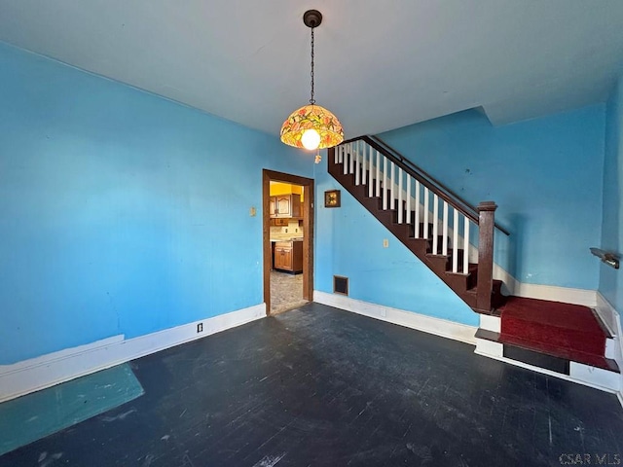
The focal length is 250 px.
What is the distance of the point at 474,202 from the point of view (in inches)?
139

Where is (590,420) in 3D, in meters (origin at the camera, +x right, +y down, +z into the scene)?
(1.91, 1.28, 1.72)

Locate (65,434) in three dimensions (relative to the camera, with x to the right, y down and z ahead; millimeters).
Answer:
(-1546, 1264, 1583)

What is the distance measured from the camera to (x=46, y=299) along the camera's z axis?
6.68ft

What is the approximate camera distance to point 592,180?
282 cm

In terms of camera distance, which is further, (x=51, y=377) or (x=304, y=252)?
(x=304, y=252)

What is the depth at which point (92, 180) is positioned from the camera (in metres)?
2.24

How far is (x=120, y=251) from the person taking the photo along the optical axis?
2.39m

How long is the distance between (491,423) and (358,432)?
905 millimetres

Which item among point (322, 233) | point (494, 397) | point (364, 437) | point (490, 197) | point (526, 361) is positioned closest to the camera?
point (364, 437)

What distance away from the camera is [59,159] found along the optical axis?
2074 millimetres

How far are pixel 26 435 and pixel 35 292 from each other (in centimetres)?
99

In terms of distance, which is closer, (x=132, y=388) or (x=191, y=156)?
(x=132, y=388)

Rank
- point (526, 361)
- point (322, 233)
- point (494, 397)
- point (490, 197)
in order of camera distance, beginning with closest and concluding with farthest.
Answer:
1. point (494, 397)
2. point (526, 361)
3. point (490, 197)
4. point (322, 233)

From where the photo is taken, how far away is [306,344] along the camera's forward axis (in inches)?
111

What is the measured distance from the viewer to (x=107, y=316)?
232 cm

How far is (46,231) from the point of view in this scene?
2031mm

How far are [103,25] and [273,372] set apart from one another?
2.90m

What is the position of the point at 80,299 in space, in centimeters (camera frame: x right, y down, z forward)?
(-201, 57, 219)

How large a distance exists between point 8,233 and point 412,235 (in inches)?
155

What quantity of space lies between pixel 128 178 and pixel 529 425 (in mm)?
3759

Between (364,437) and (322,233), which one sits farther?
(322,233)

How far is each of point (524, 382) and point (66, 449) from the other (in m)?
3.32
